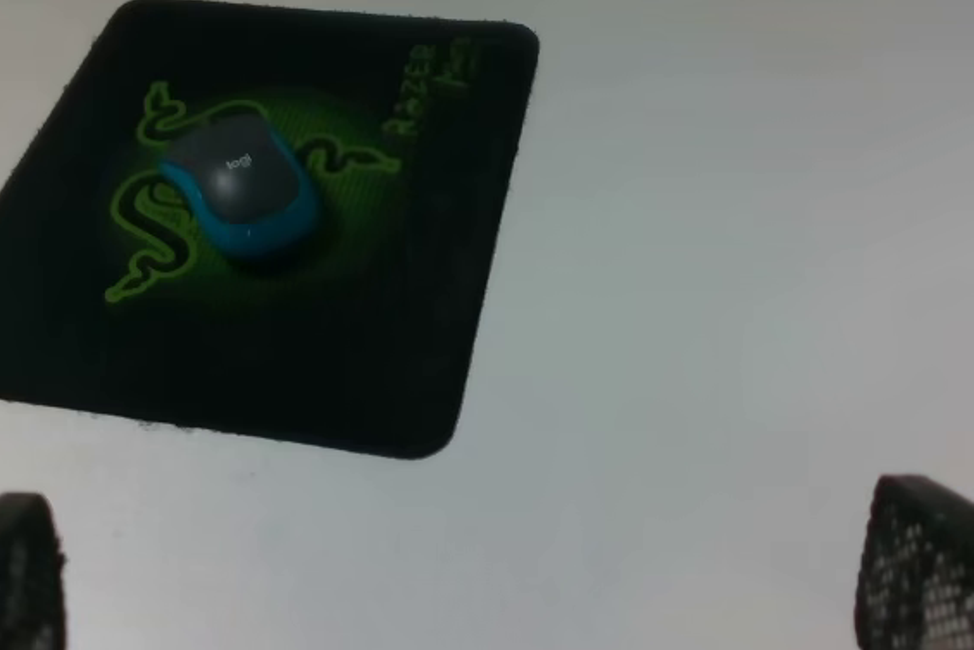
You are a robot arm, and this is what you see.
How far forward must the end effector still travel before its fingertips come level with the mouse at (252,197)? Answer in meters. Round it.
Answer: 0.35 meters
